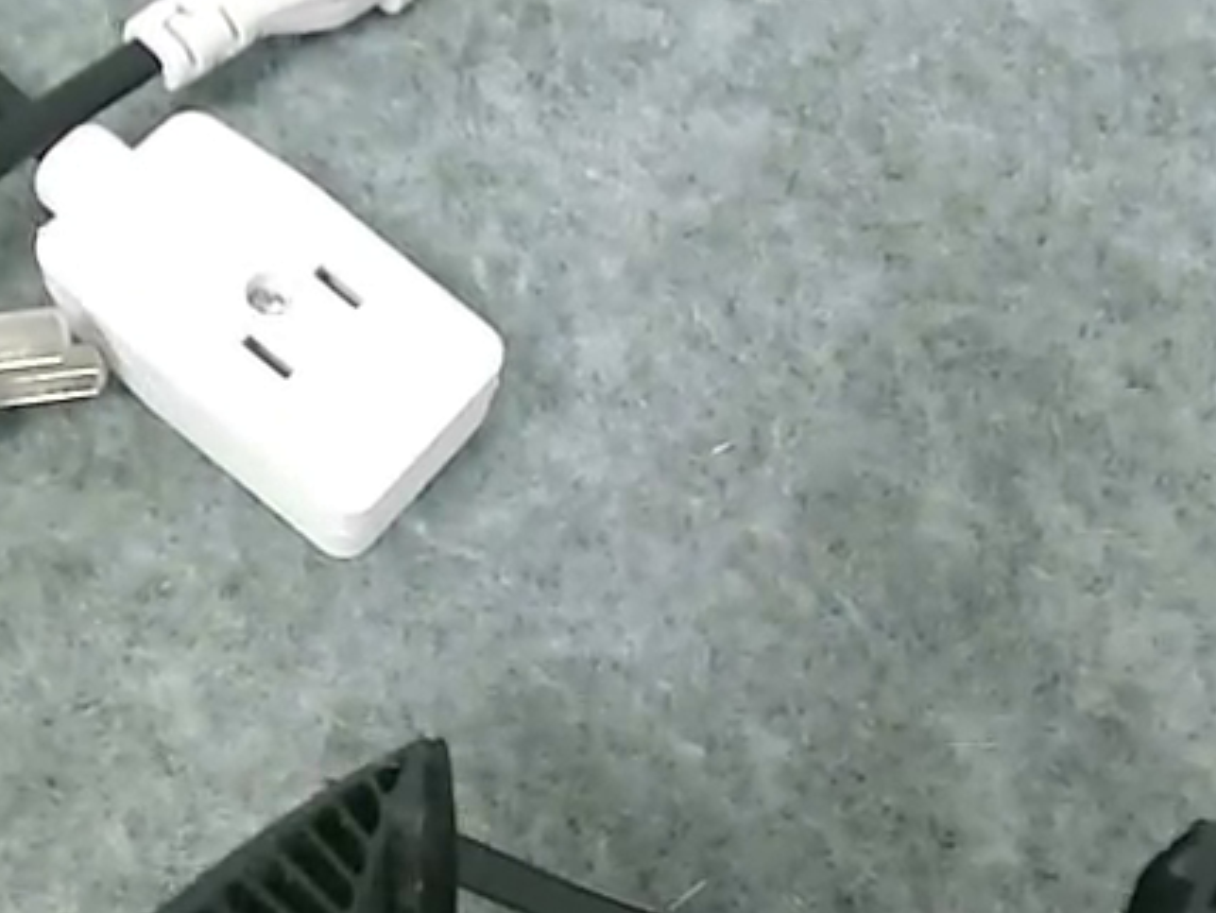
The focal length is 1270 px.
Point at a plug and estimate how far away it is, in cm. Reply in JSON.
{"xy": [267, 324], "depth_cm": 14.7}
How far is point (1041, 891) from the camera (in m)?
0.177
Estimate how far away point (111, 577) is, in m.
0.158
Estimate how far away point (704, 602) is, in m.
0.174
